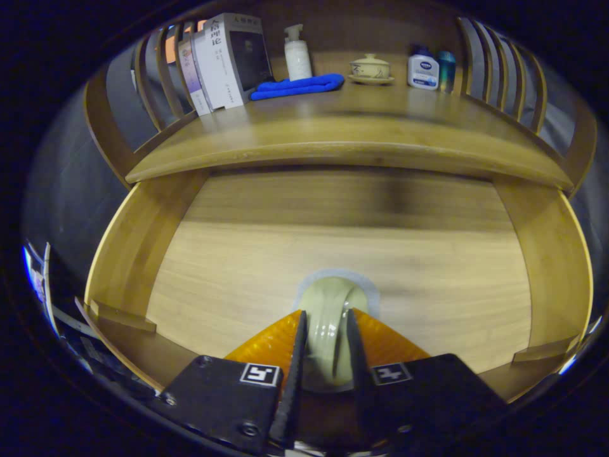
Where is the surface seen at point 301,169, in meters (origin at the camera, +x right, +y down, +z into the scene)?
(-0.006, -0.100, 0.292)

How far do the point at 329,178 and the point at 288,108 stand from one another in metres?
0.12

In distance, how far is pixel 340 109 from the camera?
0.17 m

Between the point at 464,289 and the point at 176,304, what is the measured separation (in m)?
0.31

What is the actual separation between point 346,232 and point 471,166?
0.14 meters

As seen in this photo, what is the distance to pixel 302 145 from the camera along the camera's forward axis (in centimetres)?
13.0

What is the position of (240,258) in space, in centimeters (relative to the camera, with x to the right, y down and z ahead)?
(-7.1, 3.7, 21.3)

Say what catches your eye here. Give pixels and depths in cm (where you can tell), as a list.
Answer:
- countertop (354, 136): 12.7 cm
- white pump bottle (297, 54)
- lidded ceramic bowl (370, 68)
- folded blue cloth (298, 86): 24.5 cm
- pale cream-green ceramic cup (330, 298)
- wooden drawer (129, 254)

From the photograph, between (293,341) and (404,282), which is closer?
(293,341)

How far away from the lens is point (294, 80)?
0.805 ft

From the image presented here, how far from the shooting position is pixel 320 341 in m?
0.11

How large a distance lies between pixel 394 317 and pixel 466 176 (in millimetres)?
264

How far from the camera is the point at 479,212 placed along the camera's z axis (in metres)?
0.19

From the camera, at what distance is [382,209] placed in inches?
8.61

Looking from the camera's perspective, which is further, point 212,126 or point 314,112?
point 212,126

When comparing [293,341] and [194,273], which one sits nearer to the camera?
[293,341]

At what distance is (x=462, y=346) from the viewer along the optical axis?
0.348 feet

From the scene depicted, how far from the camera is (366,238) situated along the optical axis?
0.20 meters
